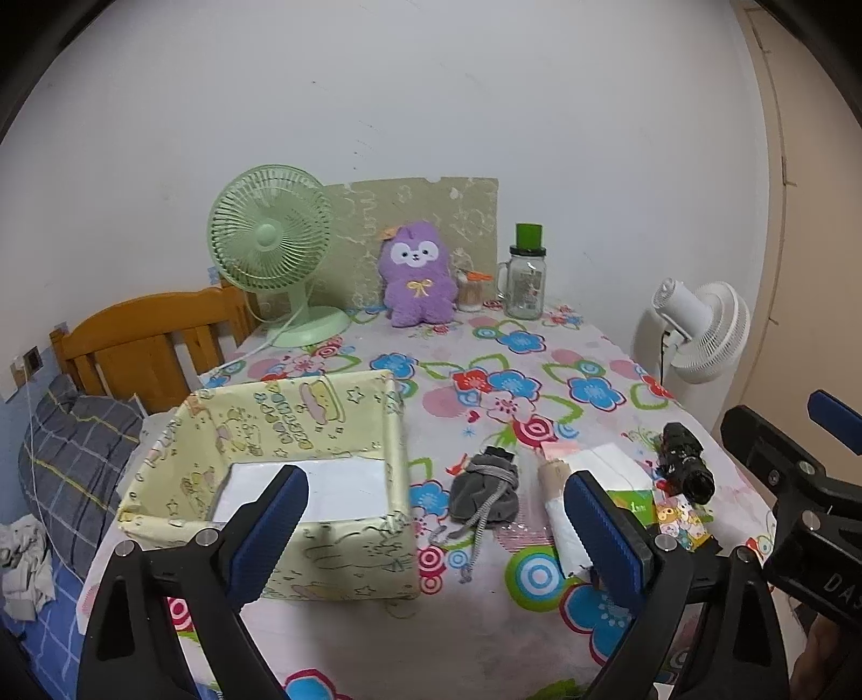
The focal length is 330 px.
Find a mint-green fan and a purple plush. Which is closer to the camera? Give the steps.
Mint-green fan: at (270, 219), depth ≈ 41.3 cm
Purple plush: at (414, 258), depth ≈ 59.7 cm
Compare the depths: 41.3 < 59.7
Closer: mint-green fan
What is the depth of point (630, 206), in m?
0.652
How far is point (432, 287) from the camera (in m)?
0.596
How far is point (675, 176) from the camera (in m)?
0.602
